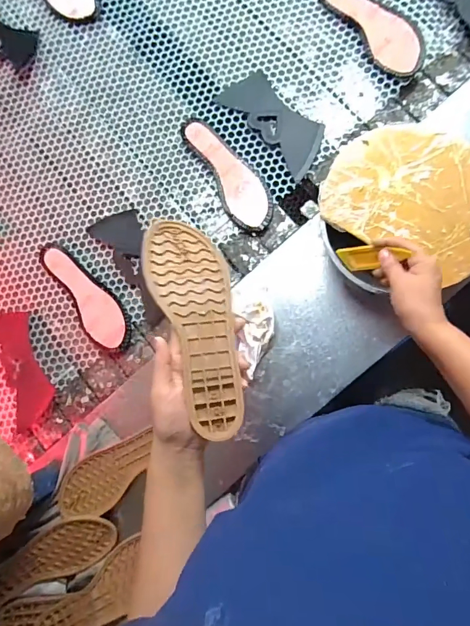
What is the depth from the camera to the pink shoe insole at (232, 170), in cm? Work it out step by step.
Edges: (194, 119), (261, 232)
Actual size parallel to the image plane: about 22.8 cm
Apparent size = sqrt((261 - 194)^2 + (232 - 119)^2) = 131 px
Focal length: about 400 px
Distance from the camera = focal length * actual size / apparent size = 400 * 22.8 / 131 = 69.6 cm
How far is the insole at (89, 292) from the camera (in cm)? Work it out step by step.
Edges: (50, 245), (117, 350)
Actual size parallel to the image plane: about 22.2 cm
Apparent size = sqrt((117 - 50)^2 + (350 - 245)^2) = 125 px
Distance from the camera = focal length * actual size / apparent size = 400 * 22.2 / 125 = 71.0 cm
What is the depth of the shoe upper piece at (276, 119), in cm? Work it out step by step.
Edges: (230, 84), (311, 165)
Actual size parallel to the image plane: about 20.0 cm
Apparent size = sqrt((311 - 230)^2 + (165 - 84)^2) = 115 px
Distance from the camera = focal length * actual size / apparent size = 400 * 20.0 / 115 = 69.6 cm
